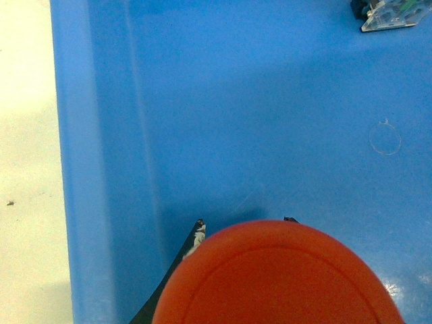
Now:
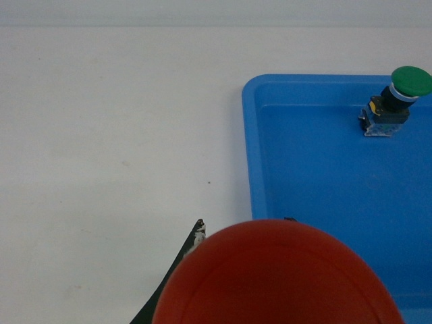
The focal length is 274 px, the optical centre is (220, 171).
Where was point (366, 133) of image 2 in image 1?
[365, 26]
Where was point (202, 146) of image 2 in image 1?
out of view
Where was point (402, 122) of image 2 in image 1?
out of view
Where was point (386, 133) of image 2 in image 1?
[409, 20]
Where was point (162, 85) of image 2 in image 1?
out of view
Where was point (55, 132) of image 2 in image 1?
out of view
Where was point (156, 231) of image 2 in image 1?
out of view
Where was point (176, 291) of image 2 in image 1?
on the gripper
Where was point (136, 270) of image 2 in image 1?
out of view
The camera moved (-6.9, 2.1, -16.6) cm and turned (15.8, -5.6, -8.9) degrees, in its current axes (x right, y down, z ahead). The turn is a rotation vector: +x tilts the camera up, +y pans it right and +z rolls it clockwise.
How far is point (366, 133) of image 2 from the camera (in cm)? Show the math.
In image 1: (365, 26)
Lens distortion: small
With the camera's turn undone = (365, 26) rotated by (-15.8, 5.6, 8.9) degrees = (401, 131)
Parallax in x = 401 − 366 = 35 px
Pixels from centre = 401 − 220 = 181 px
Depth = (focal length × move right − pixels from centre × move ahead) ÷ parallax = (274 × (-6.9) − 181 × (-16.6)) ÷ 35 = (-1890.6 − (-3004.6)) ÷ 35 = 1114 ÷ 35 = 31.8 cm
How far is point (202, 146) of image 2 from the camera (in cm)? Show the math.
In image 1: out of view, so can't triangulate
Depth by eye ≈ 30.3 cm
